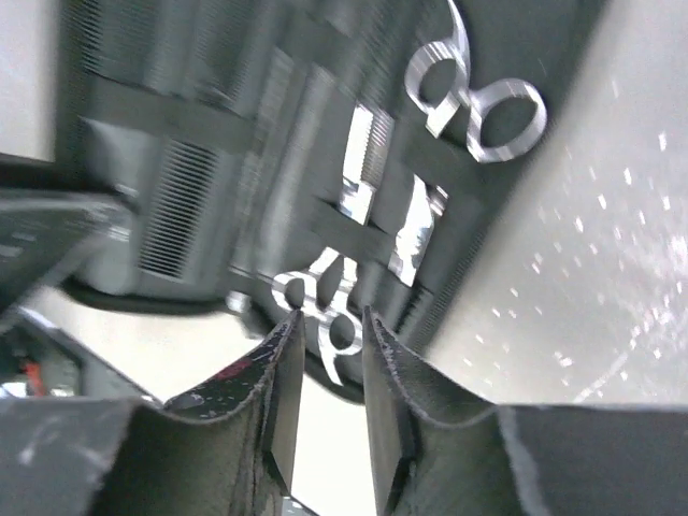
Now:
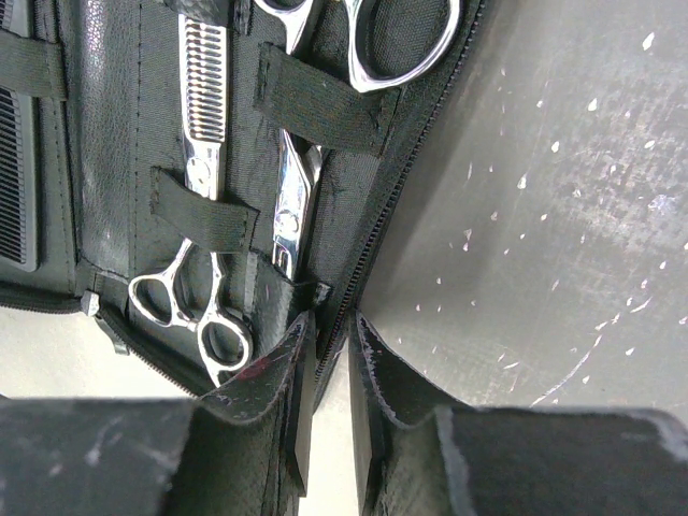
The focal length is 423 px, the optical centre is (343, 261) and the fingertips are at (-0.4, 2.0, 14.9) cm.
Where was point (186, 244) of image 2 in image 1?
[327, 254]
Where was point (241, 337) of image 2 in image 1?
[356, 327]
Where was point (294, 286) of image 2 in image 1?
[409, 290]
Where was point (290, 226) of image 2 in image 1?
[414, 244]
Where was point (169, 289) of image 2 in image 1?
[308, 287]
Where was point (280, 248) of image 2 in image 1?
[400, 261]
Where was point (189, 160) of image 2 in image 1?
[348, 195]
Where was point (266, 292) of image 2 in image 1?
[382, 294]
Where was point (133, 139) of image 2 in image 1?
[305, 179]
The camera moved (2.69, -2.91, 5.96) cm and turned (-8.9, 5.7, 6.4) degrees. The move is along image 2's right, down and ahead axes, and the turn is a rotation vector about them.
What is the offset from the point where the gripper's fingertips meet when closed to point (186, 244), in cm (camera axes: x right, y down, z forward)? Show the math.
Same point in image 1: (327, 254)
Lens distortion: small
Without the rotation = (327, 254) rotated by (8.9, -5.7, -6.4) degrees = (280, 192)
Disparity in x = 280 − 186 = 94 px
Pixels from centre = 280 − 343 = -63 px
Depth = (focal length × move right − pixels from centre × move ahead) ÷ disparity = (423 × 2.69 − (-63) × 5.96) ÷ 94 = (1137.87 − (-375.48)) ÷ 94 = 1513.35 ÷ 94 = 16.1 cm
Right of the camera = (x − centre x) × depth ÷ focal length = (186 − 343) × 16.1 ÷ 423 = -6.0 cm
Down from the camera = (y − centre y) × depth ÷ focal length = (244 − 261) × 16.1 ÷ 423 = -0.6 cm
Offset = (right, down, depth) − fingertips = (-6.0, -0.6, 16.1) − (-0.4, 2.0, 14.9) = (-5.6, -2.6, 1.2) cm
If I closed now, would that point be between the fingertips? no
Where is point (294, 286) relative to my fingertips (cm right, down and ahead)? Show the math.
Same point in image 1: (409, 290)
Lens distortion: small
Without the rotation = (409, 290) rotated by (8.9, -5.7, -6.4) degrees = (366, 219)
Disparity in x = 366 − 294 = 72 px
Pixels from centre = 366 − 343 = 23 px
Depth = (focal length × move right − pixels from centre × move ahead) ÷ disparity = (423 × 2.69 − 23 × 5.96) ÷ 72 = (1137.87 − 137.08) ÷ 72 = 1000.79 ÷ 72 = 13.9 cm
Right of the camera = (x − centre x) × depth ÷ focal length = (294 − 343) × 13.9 ÷ 423 = -1.6 cm
Down from the camera = (y − centre y) × depth ÷ focal length = (286 − 261) × 13.9 ÷ 423 = 0.8 cm
Offset = (right, down, depth) − fingertips = (-1.6, 0.8, 13.9) − (-0.4, 2.0, 14.9) = (-1.2, -1.2, -1.0) cm
If I closed now, would that point be between the fingertips? maybe
